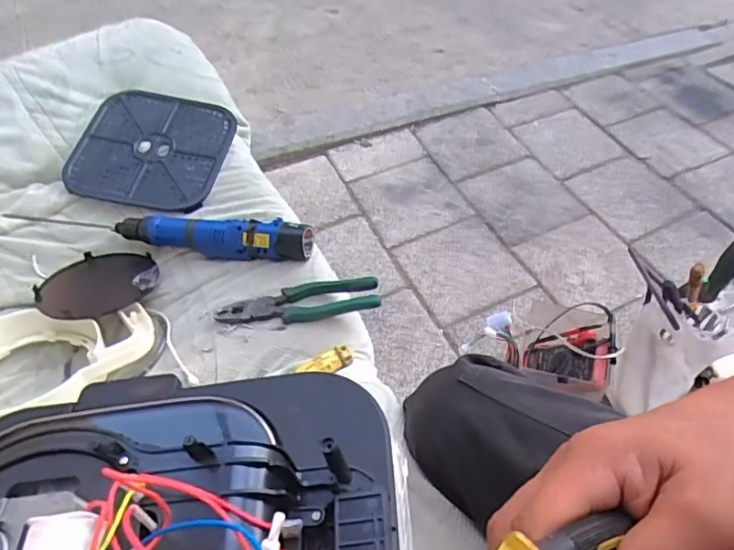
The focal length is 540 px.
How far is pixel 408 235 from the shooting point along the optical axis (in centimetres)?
125.9

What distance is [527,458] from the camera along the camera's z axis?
1.436ft

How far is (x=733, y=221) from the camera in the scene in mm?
1249

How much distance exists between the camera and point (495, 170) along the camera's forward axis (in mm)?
1373

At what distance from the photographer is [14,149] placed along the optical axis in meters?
0.838

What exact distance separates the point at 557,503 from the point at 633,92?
5.430ft

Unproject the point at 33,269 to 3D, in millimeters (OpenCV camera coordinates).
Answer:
(-440, -7, 755)

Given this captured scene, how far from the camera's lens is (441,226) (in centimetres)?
127.0

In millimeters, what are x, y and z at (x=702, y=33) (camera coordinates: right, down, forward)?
(1138, -820, 1766)

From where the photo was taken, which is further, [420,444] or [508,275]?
[508,275]

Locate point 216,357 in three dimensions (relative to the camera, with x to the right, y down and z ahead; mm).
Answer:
(-178, 98, 661)

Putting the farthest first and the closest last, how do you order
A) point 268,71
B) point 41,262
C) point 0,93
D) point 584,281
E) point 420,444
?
1. point 268,71
2. point 584,281
3. point 0,93
4. point 41,262
5. point 420,444

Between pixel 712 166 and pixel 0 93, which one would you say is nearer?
pixel 0 93

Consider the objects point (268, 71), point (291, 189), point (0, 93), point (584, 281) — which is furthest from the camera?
point (268, 71)

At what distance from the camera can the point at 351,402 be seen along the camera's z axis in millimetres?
403

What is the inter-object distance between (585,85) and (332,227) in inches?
36.62

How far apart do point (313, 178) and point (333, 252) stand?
24.1 cm

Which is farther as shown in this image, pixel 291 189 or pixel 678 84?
pixel 678 84

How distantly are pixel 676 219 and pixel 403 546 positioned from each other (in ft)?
3.806

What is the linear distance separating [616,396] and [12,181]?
1.012m

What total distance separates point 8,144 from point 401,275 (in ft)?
2.366

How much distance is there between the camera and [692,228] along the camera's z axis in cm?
122.8

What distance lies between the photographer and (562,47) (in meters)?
1.635
